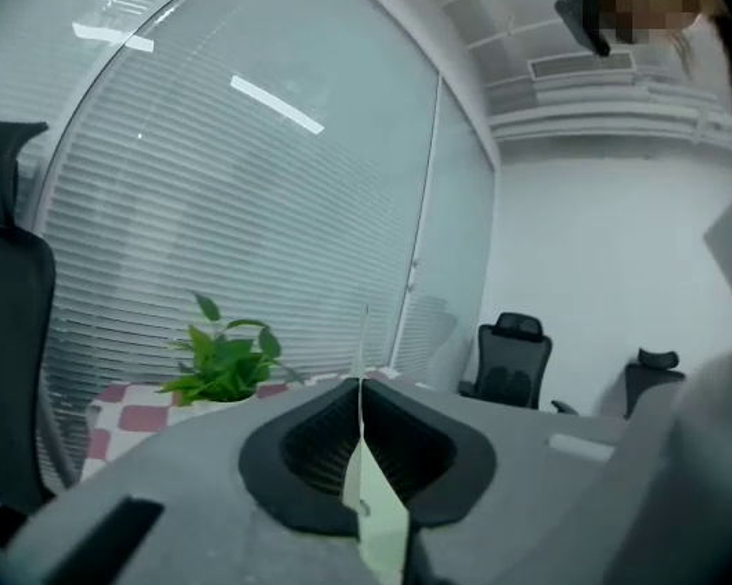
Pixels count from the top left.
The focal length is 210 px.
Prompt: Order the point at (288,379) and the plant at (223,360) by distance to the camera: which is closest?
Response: the plant at (223,360)

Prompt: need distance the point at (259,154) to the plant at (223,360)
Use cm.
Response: 44.8cm

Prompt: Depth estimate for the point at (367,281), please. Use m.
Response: 0.711m

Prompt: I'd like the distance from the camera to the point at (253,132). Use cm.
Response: 37.1cm

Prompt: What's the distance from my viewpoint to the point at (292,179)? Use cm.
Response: 46.7cm

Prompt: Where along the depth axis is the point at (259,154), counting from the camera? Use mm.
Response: 396mm

